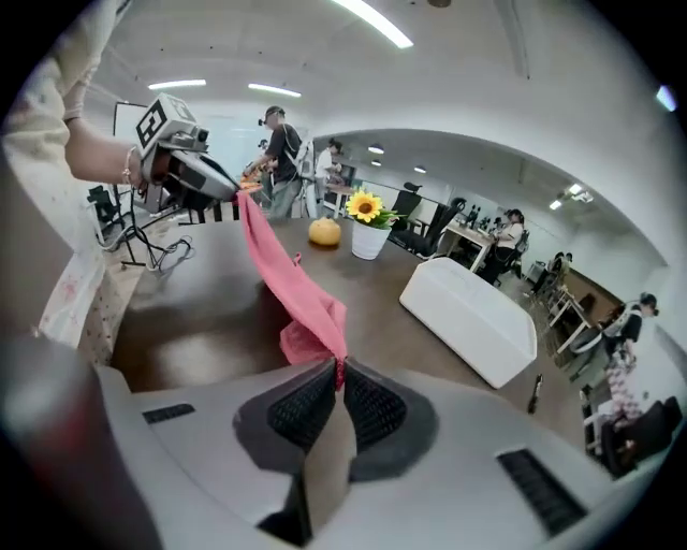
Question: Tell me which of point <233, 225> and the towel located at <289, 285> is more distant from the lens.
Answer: point <233, 225>

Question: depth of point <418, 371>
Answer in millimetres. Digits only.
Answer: 203

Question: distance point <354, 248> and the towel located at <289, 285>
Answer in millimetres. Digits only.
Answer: 334

